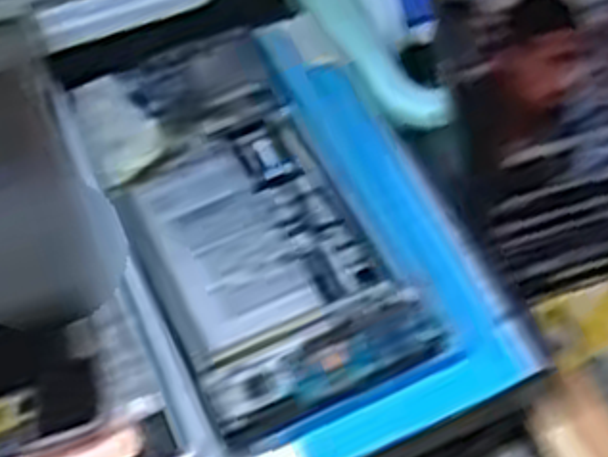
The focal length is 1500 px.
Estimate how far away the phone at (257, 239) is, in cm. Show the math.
Edge pixels: (170, 49), (341, 400)
Actual span across the view ≈ 12.4 cm
Span in the image = √((341 − 170)² + (400 − 49)²) = 390 px
Depth = focal length × actual span ÷ span in the image = 1500 × 12.4 ÷ 390 = 47.7 cm
